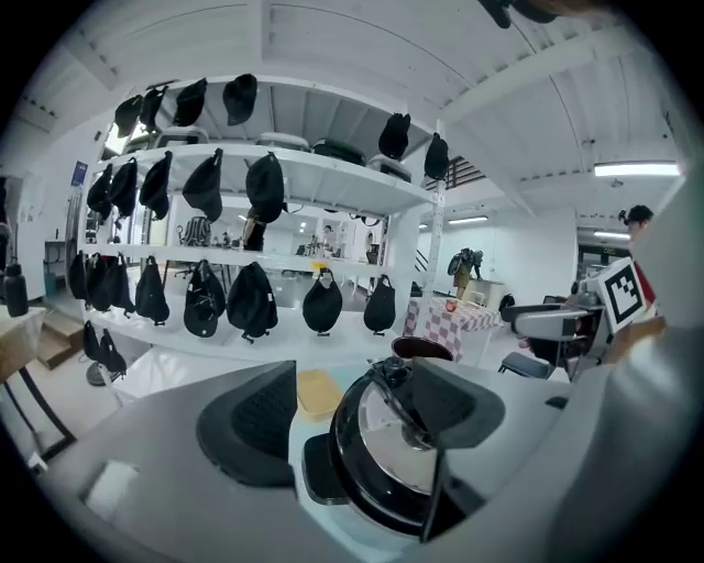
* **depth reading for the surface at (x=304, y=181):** 78.4 cm
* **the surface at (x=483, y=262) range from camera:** 360.5 cm
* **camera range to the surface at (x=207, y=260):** 48.3 cm
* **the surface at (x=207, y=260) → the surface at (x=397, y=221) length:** 120.2 cm
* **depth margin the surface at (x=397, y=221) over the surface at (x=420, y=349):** 63.4 cm
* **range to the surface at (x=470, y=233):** 391.6 cm
